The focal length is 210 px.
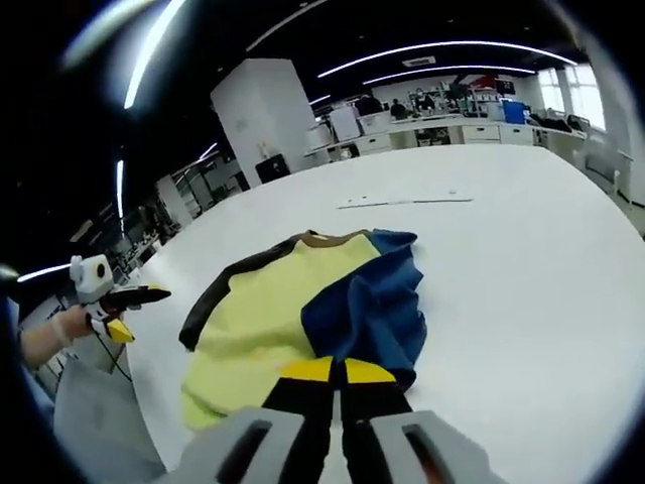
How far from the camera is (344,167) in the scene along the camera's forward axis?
33.38 inches

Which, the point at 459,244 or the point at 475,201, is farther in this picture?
the point at 475,201

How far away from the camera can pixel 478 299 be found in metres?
0.170

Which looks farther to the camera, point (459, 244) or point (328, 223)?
point (328, 223)

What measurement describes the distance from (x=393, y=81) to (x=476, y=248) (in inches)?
258.02

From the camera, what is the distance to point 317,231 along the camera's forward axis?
411 mm

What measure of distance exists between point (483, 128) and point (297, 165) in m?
2.253

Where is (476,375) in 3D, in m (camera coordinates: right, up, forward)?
(0.109, -0.090, 0.117)

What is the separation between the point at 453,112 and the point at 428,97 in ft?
2.352

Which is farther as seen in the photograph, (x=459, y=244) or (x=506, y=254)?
(x=459, y=244)

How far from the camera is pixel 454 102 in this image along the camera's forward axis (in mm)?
3543

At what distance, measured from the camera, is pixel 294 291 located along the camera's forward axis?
258 mm

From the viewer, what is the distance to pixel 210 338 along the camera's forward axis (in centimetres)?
21.4

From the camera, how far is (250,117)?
89.31 inches

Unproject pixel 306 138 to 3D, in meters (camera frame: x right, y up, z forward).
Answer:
(-0.319, 1.461, 2.307)

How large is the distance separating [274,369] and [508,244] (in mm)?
301

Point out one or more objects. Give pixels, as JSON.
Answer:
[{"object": "white desk", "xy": [525, 263]}, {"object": "garment", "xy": [302, 303]}]

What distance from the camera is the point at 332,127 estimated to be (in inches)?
83.75
